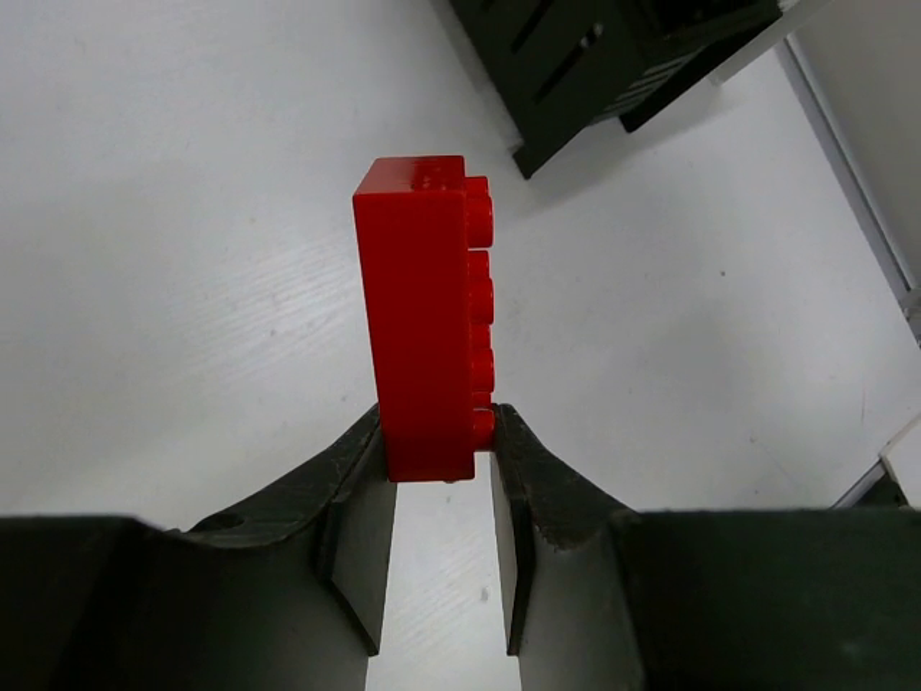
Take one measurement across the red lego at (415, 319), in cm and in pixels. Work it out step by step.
Actual size ≈ 2.4 cm
Edges: (368, 321), (492, 317)
Apparent size = √((492 - 368)² + (321 - 317)²) = 124 px
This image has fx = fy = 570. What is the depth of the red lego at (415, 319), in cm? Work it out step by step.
Depth = focal length · actual size / apparent size = 570 · 2.4 / 124 = 11.0 cm
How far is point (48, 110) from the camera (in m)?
0.284
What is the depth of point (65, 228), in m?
0.280
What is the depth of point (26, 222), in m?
0.274
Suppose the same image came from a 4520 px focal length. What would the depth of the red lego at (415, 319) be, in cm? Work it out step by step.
Depth = focal length · actual size / apparent size = 4520 · 2.4 / 124 = 87.5 cm
